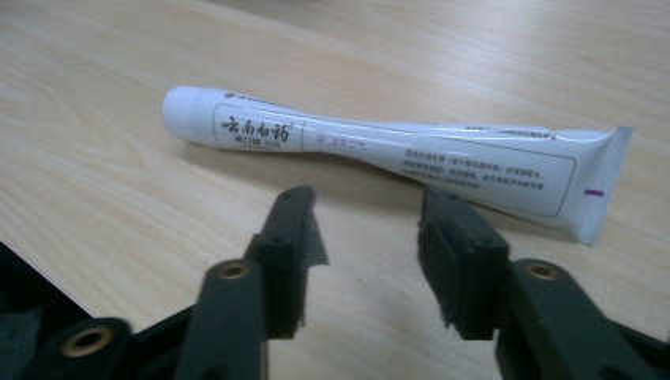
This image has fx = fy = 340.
pixel x=168, y=209 observed depth (centimeters): 16.2
white toothpaste tube visible: Yes.
3D dist pixel x=206, y=79 to pixel x=267, y=72 (centimeters): 3.9
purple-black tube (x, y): Not in view.
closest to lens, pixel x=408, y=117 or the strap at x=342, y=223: Not in view.
